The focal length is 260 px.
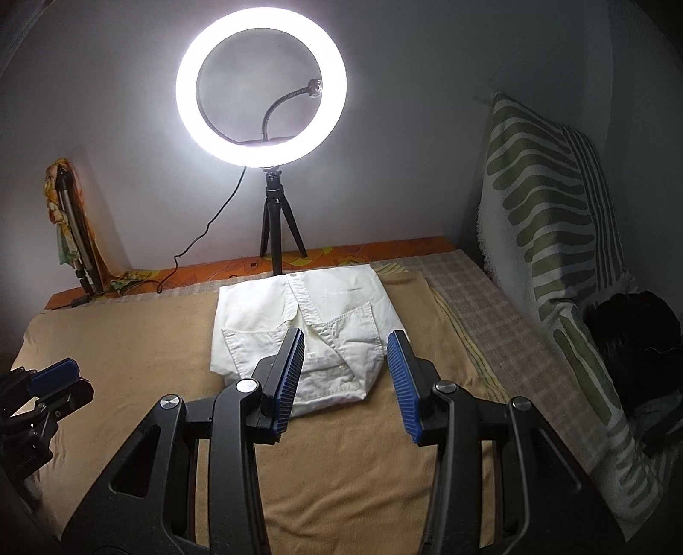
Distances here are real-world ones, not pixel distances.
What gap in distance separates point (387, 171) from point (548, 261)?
14.63 inches

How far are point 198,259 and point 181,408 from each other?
1.741ft

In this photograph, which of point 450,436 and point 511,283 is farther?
point 511,283

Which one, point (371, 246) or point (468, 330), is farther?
point (371, 246)

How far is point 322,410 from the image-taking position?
0.933 feet

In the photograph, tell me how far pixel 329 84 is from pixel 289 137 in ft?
0.349

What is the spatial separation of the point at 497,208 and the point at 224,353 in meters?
0.577

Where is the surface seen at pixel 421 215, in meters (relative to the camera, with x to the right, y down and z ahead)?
(0.183, -0.129, 0.579)

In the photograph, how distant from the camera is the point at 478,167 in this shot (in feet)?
1.735

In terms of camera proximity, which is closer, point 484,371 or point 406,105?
point 484,371

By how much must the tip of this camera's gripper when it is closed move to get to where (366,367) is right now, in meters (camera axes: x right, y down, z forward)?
(0.029, 0.081, 0.180)

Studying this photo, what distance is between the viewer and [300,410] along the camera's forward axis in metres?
0.277

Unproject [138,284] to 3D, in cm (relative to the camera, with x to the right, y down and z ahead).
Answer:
(-45.7, 2.8, 46.2)

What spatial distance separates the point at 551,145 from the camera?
0.413 m

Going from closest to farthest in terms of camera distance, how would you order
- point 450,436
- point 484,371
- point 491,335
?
point 450,436 → point 484,371 → point 491,335

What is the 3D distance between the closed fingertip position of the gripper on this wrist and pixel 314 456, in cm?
19.8

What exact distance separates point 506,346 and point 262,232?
487 millimetres

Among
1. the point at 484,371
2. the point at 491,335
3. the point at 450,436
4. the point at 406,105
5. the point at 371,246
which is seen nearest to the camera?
the point at 450,436

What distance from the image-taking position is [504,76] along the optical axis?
39.1 cm

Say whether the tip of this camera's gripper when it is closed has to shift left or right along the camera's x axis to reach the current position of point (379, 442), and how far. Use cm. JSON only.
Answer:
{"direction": "right", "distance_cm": 4.0}

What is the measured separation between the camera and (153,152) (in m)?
0.361

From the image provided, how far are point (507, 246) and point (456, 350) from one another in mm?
281

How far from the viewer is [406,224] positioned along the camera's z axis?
58.5cm

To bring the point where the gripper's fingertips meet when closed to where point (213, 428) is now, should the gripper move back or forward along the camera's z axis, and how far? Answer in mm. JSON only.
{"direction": "back", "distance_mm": 75}

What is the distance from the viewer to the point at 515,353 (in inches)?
13.38

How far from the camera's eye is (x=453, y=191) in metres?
0.557

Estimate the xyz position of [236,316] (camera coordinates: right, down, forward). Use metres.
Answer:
(-0.153, 0.064, 0.356)
